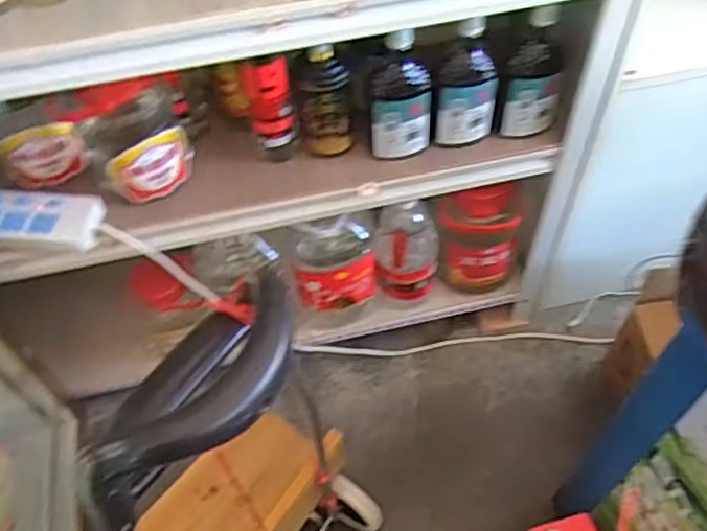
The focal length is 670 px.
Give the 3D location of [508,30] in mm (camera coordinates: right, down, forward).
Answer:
(201, -304, 873)

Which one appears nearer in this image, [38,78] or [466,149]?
[38,78]

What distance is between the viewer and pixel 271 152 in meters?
1.019

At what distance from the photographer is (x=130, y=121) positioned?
0.890m

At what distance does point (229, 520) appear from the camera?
42.64 inches

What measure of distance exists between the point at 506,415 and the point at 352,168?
59.2cm

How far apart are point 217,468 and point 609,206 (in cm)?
89.4

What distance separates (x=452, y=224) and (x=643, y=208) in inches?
15.84

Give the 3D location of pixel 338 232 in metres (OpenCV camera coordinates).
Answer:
(-0.025, -0.055, 1.123)

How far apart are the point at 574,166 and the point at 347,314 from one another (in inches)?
21.00

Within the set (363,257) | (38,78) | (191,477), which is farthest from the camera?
(363,257)

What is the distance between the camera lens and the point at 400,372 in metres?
1.365

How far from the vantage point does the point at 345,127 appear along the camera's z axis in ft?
3.145

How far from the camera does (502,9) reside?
789 millimetres

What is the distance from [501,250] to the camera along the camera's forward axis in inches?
48.63

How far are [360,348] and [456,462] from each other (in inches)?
11.48

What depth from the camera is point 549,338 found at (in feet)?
4.657

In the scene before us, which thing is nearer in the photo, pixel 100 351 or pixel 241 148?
pixel 241 148

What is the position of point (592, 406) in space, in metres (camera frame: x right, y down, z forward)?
(0.459, 0.270, 1.293)

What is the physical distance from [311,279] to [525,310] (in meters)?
0.464

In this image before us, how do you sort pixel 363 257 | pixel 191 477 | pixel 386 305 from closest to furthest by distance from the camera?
1. pixel 191 477
2. pixel 363 257
3. pixel 386 305

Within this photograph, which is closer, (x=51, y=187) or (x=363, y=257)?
(x=51, y=187)

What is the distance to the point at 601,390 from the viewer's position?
129.3cm
